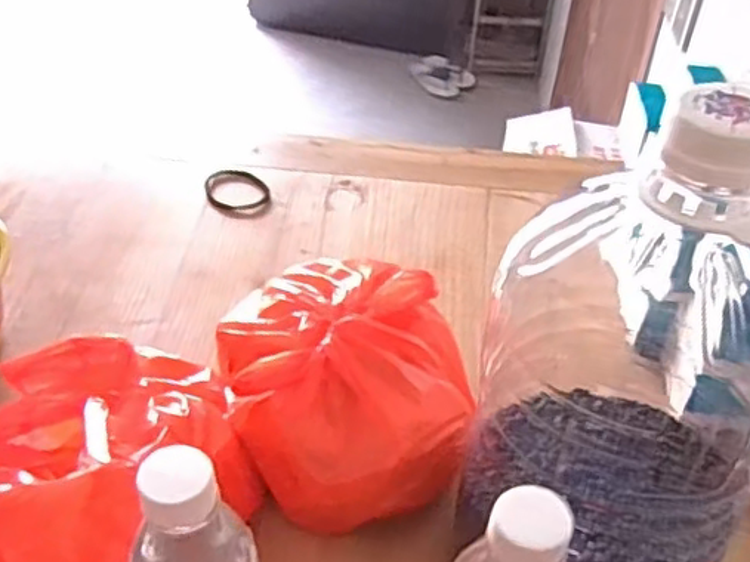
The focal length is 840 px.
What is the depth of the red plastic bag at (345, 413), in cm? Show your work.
Opposite edges: (307, 262), (392, 518)
Real span ≈ 19.9 cm
Span in pixels = √((392 - 307)² + (518 - 262)²) = 270 px
Distance from the camera = focal length × real span / span in pixels = 840 × 19.9 / 270 = 61.9 cm
